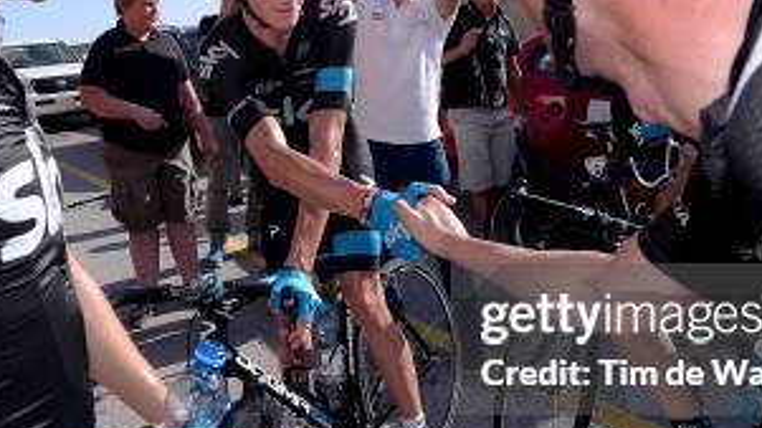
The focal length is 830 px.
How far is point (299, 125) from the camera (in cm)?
184.4
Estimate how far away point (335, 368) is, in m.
1.96
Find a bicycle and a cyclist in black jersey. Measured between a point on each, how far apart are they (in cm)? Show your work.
Bicycle: pixel (345, 355), depth ≈ 194.2 cm
Cyclist in black jersey: pixel (307, 143), depth ≈ 184.3 cm
Offset across the image ≈ 50.4 cm
Depth offset = 194.2 - 184.3 = 9.9 cm
Straight-line distance = √(offset across the image² + depth offset²) = √(50.4² + 9.9²) = 51.4 cm
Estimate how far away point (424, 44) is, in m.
2.59
